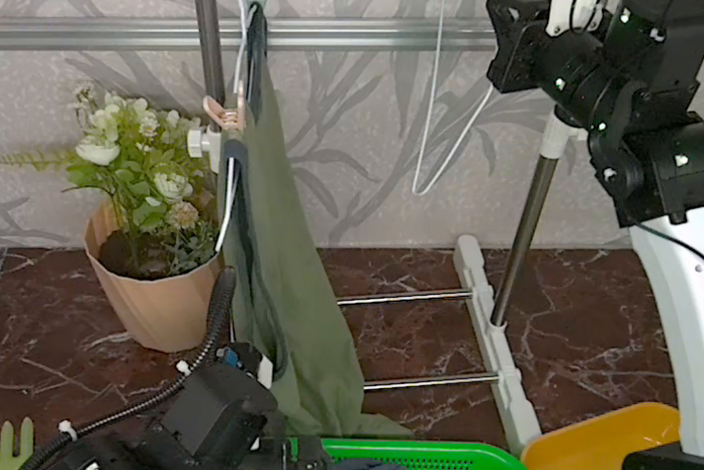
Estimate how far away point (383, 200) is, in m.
1.20
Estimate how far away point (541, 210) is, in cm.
89.6
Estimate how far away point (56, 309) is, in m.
1.16
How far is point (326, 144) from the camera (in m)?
1.12
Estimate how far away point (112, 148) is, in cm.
92.3
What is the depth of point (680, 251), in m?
0.52
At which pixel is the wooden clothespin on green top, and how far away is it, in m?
(225, 120), 0.626 m
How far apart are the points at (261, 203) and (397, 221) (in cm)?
50.4
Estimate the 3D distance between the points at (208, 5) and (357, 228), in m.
0.62
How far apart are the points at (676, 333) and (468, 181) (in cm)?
66.3
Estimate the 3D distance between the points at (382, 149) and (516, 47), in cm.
51.9
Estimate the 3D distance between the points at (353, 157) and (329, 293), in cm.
23.2
